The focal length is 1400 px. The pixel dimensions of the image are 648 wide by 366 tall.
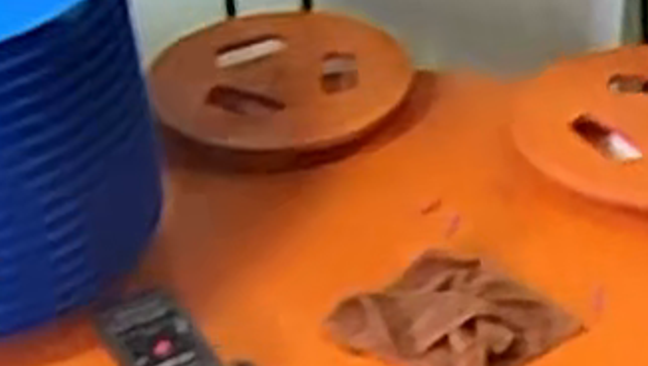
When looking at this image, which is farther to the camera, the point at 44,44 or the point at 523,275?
the point at 523,275

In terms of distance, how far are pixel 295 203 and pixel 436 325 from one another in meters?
0.240

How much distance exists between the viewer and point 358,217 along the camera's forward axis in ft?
4.279

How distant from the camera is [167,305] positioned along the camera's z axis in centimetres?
117.2

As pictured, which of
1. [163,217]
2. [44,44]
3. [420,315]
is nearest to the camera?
[44,44]

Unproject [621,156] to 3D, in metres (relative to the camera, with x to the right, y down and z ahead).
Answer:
(0.280, -0.025, 1.317)

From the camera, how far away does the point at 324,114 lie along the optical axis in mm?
1408

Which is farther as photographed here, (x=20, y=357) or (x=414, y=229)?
(x=414, y=229)

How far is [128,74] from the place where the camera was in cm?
116.8

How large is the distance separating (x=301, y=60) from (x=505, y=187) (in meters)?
0.333

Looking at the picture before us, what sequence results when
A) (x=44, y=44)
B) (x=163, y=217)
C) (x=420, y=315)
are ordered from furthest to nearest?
(x=163, y=217) → (x=420, y=315) → (x=44, y=44)

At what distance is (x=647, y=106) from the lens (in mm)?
1361

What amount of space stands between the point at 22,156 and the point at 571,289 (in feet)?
1.517

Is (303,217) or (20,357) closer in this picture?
(20,357)

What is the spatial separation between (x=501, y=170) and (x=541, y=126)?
0.106m

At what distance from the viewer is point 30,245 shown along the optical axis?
44.62 inches

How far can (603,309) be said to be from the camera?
1.156 m

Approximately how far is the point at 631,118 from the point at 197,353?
0.507 meters

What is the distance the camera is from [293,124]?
1.388 metres

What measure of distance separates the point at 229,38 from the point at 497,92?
0.316m

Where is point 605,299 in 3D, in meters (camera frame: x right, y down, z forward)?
(0.233, 0.096, 1.162)

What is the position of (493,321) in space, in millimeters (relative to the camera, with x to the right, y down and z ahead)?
(138, 112, 1140)

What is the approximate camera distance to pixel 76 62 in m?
1.082
